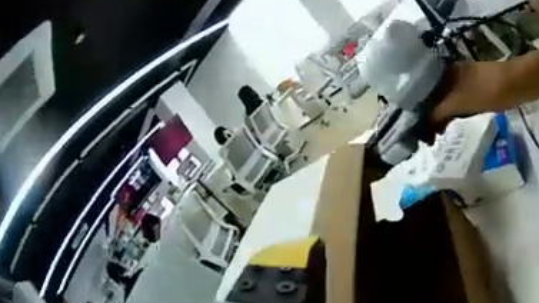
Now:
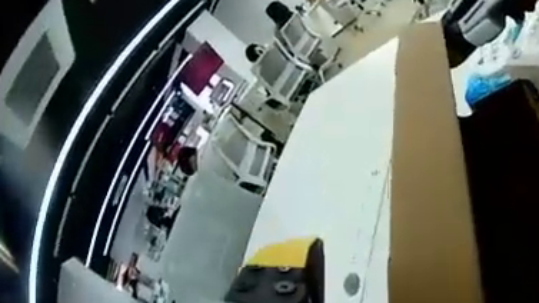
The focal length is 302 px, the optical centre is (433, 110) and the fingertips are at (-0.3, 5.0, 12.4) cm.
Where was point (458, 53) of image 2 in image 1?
[378, 171]
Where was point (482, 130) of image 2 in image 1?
[409, 233]
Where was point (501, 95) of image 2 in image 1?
[425, 203]
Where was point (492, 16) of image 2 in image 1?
[403, 141]
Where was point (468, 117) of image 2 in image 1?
[398, 222]
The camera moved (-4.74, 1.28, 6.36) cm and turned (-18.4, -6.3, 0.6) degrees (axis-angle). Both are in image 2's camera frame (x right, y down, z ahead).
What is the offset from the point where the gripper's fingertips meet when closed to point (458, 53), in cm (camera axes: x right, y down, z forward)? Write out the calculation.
Same point in image 1: (378, 171)
Lens distortion: small
With the camera's turn undone = (378, 171) rotated by (18.4, 6.3, -0.6) degrees = (413, 73)
Shift in x = 413 - 458 = -45 px
Pixels from centre = 413 - 433 = -20 px
Depth = (focal length · move right - pixels from centre · move ahead) / shift = (302 · (-4.74) - (-20) · 6.36) / (-45) = (-1431.48 - (-127.2)) / (-45) = -1304.28 / (-45) = 29.0 cm
Right of the camera = (x - centre x) · depth / focal length = (458 - 433) · 29.0 / 302 = 2.4 cm
Down from the camera = (y - centre y) · depth / focal length = (53 - 110) · 29.0 / 302 = -5.5 cm
From the fingertips = (right, down, depth) - fingertips = (2.4, -5.5, 29.0) - (-0.3, 5.0, 12.4) = (2.7, -10.5, 16.6) cm
If I closed now, would that point be between the fingertips? no
